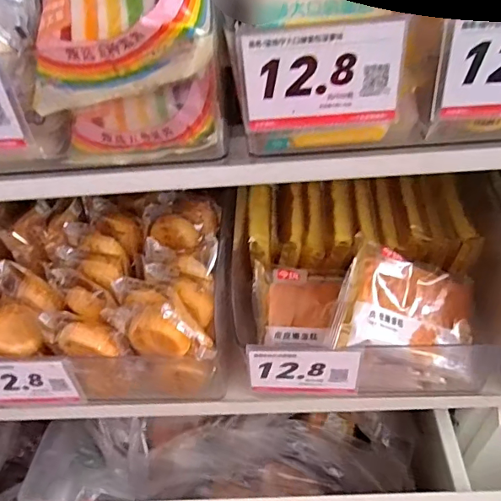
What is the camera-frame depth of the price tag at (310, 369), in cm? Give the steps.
Edges: (248, 367), (358, 372)
Actual size parallel to the image plane ~ 9.9 cm
Size in pixels = sqrt((358 - 248)**2 + (372 - 367)**2) = 110 px
Focal length ~ 480 px
Depth = focal length * actual size / size in pixels = 480 * 9.9 / 110 = 43.2 cm
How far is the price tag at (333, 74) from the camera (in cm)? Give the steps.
Edges: (244, 84), (401, 69)
Actual size parallel to the image plane ~ 9.8 cm
Size in pixels = sqrt((401 - 244)**2 + (84 - 69)**2) = 158 px
Depth = focal length * actual size / size in pixels = 480 * 9.8 / 158 = 29.8 cm
